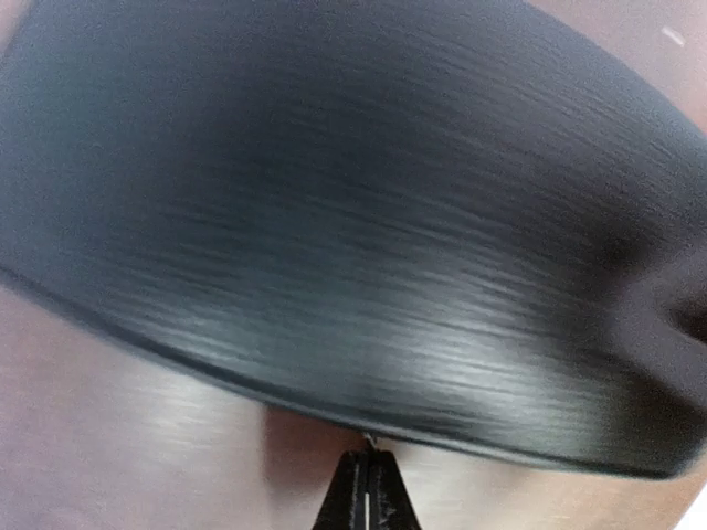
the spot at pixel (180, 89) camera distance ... 83 mm
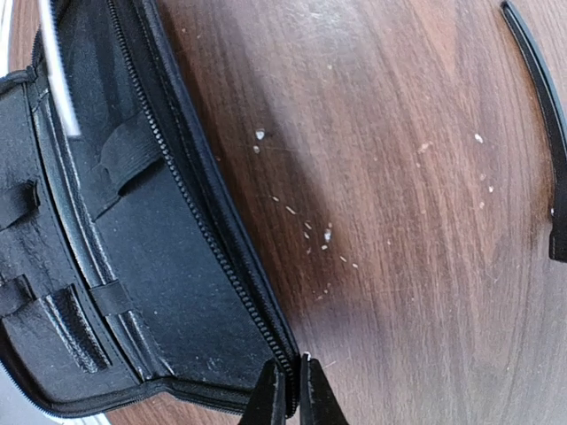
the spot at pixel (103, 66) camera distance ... 116 mm
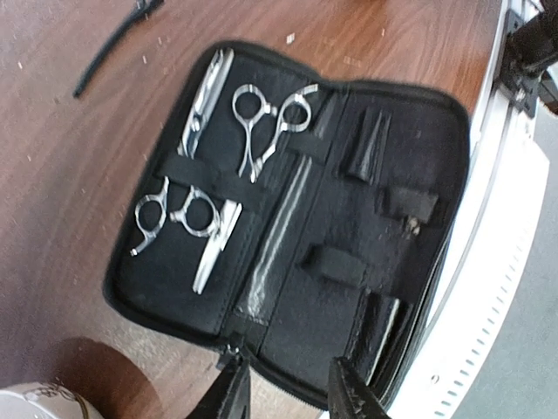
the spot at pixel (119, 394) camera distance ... 176 mm
